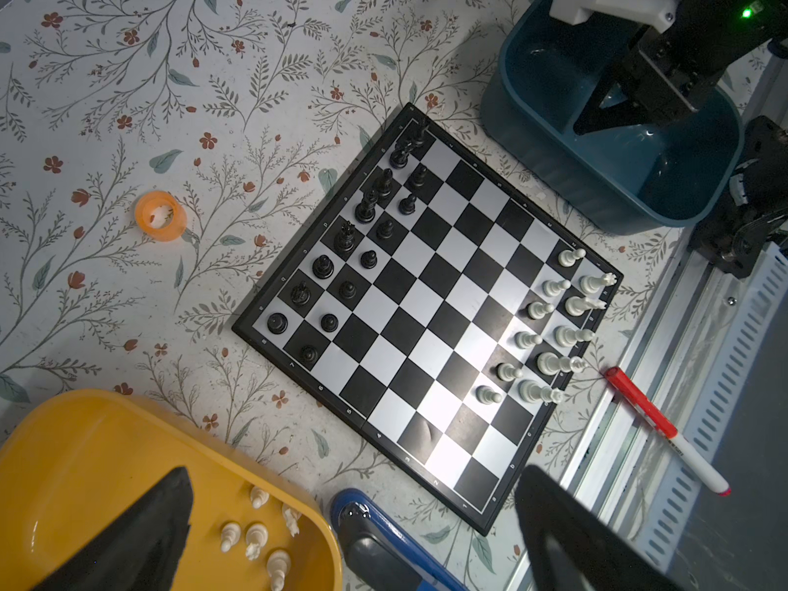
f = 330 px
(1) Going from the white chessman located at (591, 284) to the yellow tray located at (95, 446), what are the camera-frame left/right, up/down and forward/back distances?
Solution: 45.4 centimetres left, 12.9 centimetres down and 5.3 centimetres back
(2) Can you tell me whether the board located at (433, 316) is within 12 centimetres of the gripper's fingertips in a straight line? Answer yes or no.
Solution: no
